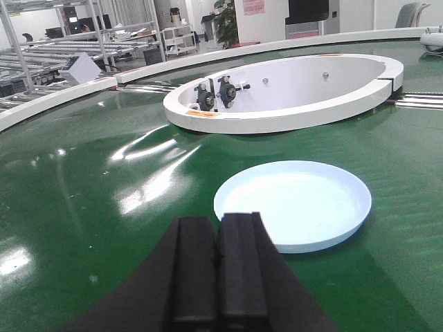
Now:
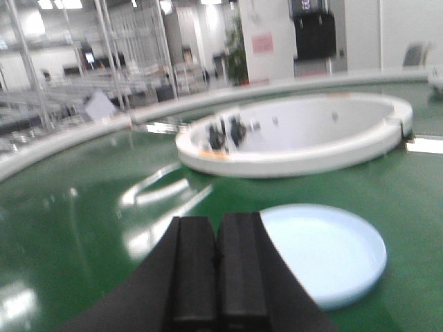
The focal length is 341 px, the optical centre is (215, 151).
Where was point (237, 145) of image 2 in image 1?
[226, 104]
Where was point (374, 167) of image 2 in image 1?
[362, 123]
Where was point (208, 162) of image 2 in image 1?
[196, 121]
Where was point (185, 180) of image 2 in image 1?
[172, 138]
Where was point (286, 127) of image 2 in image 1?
[276, 87]
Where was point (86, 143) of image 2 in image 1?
[72, 105]
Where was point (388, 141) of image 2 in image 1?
[378, 97]
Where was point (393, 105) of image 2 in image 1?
[384, 64]
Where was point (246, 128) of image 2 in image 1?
[235, 88]
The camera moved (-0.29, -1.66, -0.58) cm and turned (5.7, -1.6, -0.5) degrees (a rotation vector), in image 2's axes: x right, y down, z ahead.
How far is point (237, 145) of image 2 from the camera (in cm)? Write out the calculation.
Match in image 1: (226, 104)
Lens distortion: small
Corrected for the turn = (226, 104) rotated by (-5.7, 1.6, 0.5) degrees = (236, 138)
Shift in y = 138 - 145 = -7 px, too small to triangulate
Depth: about 114.8 cm
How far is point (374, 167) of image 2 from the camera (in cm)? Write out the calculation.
Match in image 1: (362, 123)
Lens distortion: small
Corrected for the turn = (362, 123) rotated by (-5.7, 1.6, 0.5) degrees = (373, 158)
Shift in y = 158 - 167 = -9 px, too small to triangulate
Depth: about 63.1 cm
